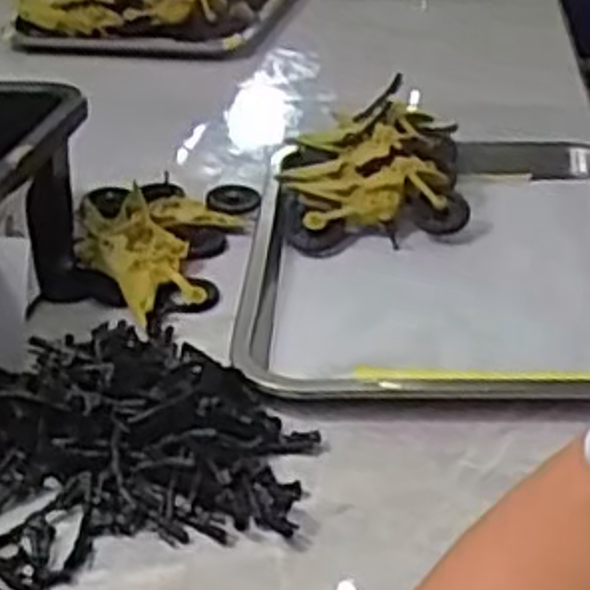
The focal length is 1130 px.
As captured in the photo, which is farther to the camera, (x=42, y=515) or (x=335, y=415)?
(x=335, y=415)

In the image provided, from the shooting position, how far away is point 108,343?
0.58 meters

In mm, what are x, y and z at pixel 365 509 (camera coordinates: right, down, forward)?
(32, 96, 512)

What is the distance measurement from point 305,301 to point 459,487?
186 millimetres

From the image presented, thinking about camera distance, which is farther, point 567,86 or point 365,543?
point 567,86

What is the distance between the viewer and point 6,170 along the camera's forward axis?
2.068 feet

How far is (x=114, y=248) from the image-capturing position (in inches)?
27.78

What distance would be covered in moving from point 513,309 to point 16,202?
29.6 cm

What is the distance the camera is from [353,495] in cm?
52.1

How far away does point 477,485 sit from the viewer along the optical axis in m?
0.53

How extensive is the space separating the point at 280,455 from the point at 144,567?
0.09 meters

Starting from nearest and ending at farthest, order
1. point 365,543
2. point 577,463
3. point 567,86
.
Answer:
point 577,463 < point 365,543 < point 567,86

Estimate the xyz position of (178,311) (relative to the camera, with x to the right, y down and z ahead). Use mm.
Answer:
(-69, 10, 683)

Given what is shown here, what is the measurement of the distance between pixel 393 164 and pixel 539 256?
4.62 inches

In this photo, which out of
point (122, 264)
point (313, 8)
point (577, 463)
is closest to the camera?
point (577, 463)

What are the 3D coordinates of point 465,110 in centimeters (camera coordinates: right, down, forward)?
(15.9, -17.2, 104.2)

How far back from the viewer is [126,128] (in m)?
1.28

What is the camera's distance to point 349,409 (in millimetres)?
574

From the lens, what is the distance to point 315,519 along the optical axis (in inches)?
19.93

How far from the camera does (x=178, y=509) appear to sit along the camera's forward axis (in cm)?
51.3

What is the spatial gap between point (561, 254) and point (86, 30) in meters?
0.65

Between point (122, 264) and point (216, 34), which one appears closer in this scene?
point (122, 264)

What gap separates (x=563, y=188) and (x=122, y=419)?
0.43m
